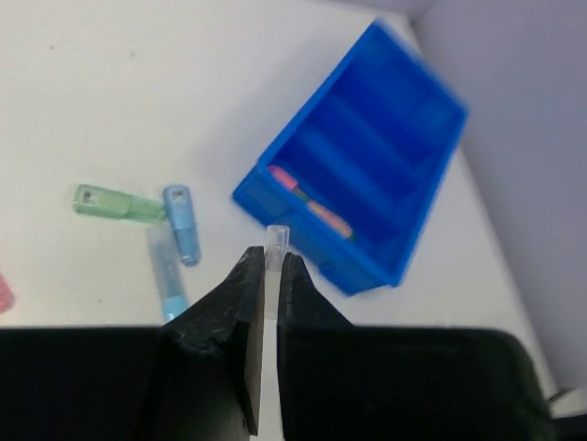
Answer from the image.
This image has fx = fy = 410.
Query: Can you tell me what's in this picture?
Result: A dark gripper holds a small clear piece above a white surface, with a blue compartment box and several small coloured tube-like pieces nearby.
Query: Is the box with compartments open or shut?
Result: It is open at the top.
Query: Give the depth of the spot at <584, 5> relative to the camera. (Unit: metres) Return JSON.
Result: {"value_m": 0.574}
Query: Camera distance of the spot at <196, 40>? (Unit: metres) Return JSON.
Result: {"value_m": 0.517}
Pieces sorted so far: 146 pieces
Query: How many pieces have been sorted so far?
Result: 146 pieces
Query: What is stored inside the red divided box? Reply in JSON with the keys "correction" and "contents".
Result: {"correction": "the divided box is blue, not red", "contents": "small pinkish and orange-green pieces"}
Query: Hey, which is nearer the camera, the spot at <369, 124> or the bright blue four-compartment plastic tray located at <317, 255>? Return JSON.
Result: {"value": "bright blue four-compartment plastic tray located at <317, 255>"}
